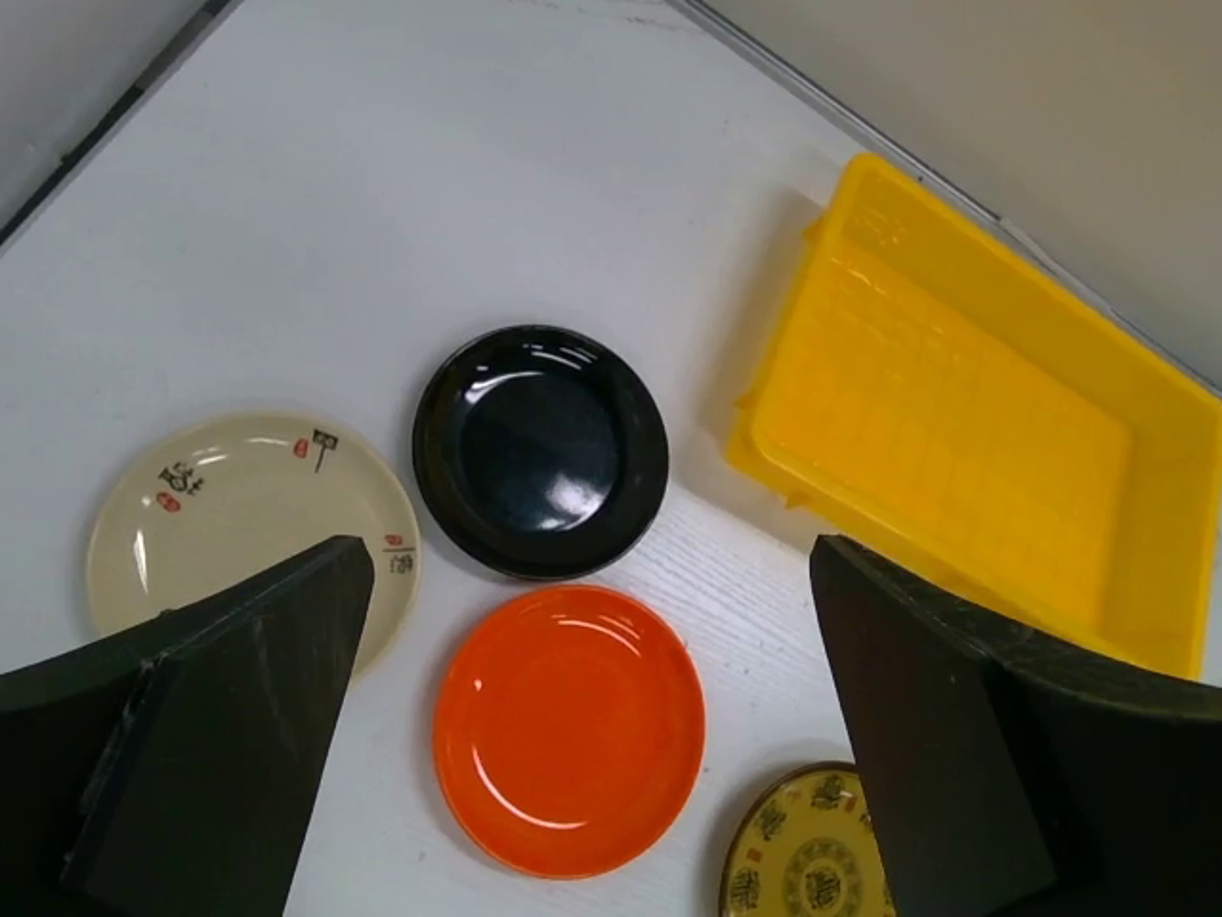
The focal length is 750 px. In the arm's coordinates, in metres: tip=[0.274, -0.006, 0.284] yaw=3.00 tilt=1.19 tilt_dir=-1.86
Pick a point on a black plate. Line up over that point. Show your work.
Black plate: at (541, 459)
Spot straight below the gripper: (433, 630)
Error right in the picture: about 0.056 m
Error up in the picture: about 0.097 m
Picture right, in the arm's axes = (cos(yaw), sin(yaw)) = (cos(3.00), sin(3.00)) = (-0.990, 0.141)
Picture up, in the arm's axes = (-sin(yaw), cos(yaw)) = (-0.141, -0.990)
Move = error right * picture right + error up * picture up = 0.056 * (-0.990, 0.141) + 0.097 * (-0.141, -0.990) = (-0.069, -0.088) m
New position = tip + move = (0.274, -0.006) + (-0.069, -0.088) = (0.205, -0.094) m
Length of the move = sqrt((-0.069)^2 + (-0.088)^2) = 0.112 m
Lined up before the move (within 0.02 m)? 0.112 >= 0.02, so no
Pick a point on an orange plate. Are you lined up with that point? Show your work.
Orange plate: at (569, 707)
Spot straight below the gripper: (433, 630)
Error right in the picture: about 0.076 m
Error up in the picture: about -0.042 m
Picture right, in the arm's axes = (cos(yaw), sin(yaw)) = (cos(3.00), sin(3.00)) = (-0.990, 0.141)
Picture up, in the arm's axes = (-sin(yaw), cos(yaw)) = (-0.141, -0.990)
Move = error right * picture right + error up * picture up = 0.076 * (-0.990, 0.141) + (-0.042) * (-0.141, -0.990) = (-0.069, 0.052) m
New position = tip + move = (0.274, -0.006) + (-0.069, 0.052) = (0.205, 0.046) m
Length of the move = sqrt((-0.069)^2 + 0.052^2) = 0.086 m
Lined up (within 0.02 m)? 0.086 >= 0.02, so no
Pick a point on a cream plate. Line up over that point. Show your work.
Cream plate: at (239, 491)
Spot straight below the gripper: (433, 630)
Error right in the picture: about -0.102 m
Error up in the picture: about 0.067 m
Picture right, in the arm's axes = (cos(yaw), sin(yaw)) = (cos(3.00), sin(3.00)) = (-0.990, 0.141)
Picture up, in the arm's axes = (-sin(yaw), cos(yaw)) = (-0.141, -0.990)
Move = error right * picture right + error up * picture up = -0.102 * (-0.990, 0.141) + 0.067 * (-0.141, -0.990) = (0.092, -0.081) m
New position = tip + move = (0.274, -0.006) + (0.092, -0.081) = (0.366, -0.087) m
Length of the move = sqrt(0.092^2 + (-0.081)^2) = 0.123 m
Lined up before the move (within 0.02 m)? 0.123 >= 0.02, so no
